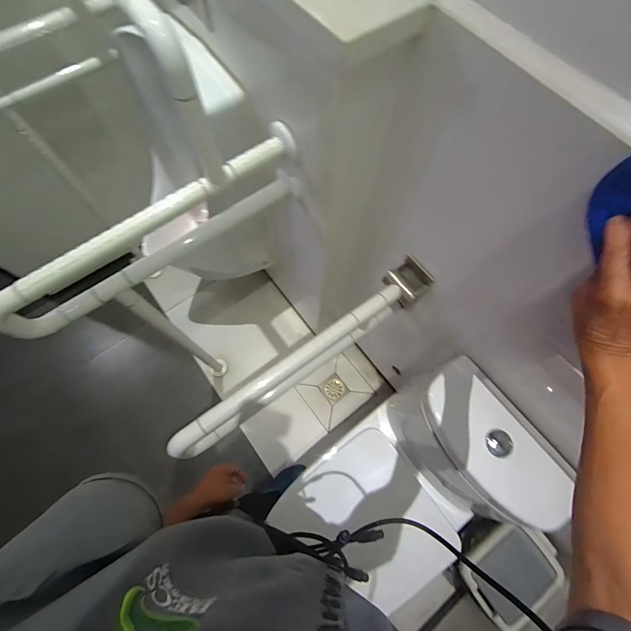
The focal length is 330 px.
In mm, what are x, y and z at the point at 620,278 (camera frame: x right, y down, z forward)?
(285, -35, 311)

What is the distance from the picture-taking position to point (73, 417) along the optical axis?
1522 mm

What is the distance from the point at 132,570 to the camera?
237mm

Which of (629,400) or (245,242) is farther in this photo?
(245,242)

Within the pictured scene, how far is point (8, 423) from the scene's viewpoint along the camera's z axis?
1474mm

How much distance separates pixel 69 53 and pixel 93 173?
0.342 metres

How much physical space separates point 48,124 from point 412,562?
148.8 centimetres

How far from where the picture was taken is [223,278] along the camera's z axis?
1437mm

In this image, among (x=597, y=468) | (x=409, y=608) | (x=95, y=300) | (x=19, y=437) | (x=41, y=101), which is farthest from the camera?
(x=19, y=437)

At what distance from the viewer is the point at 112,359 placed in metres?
1.604

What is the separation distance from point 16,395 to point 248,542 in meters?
1.713

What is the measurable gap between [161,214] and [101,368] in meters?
1.354

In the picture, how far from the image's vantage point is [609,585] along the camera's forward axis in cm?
26.0

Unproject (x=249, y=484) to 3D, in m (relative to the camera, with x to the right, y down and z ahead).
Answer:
(-0.255, 0.655, 1.294)

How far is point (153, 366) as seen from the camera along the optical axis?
1.531m

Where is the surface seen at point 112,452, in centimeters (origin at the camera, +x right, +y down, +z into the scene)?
(-88.8, 60.2, 146.0)

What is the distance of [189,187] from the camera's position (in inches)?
22.64

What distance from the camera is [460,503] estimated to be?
0.913 metres

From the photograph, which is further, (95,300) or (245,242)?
(245,242)

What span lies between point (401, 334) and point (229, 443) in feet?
2.657

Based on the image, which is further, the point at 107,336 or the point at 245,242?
the point at 107,336

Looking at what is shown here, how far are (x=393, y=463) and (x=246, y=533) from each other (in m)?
0.624

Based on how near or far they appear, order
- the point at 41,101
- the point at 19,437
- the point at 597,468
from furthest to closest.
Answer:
the point at 19,437 > the point at 41,101 > the point at 597,468
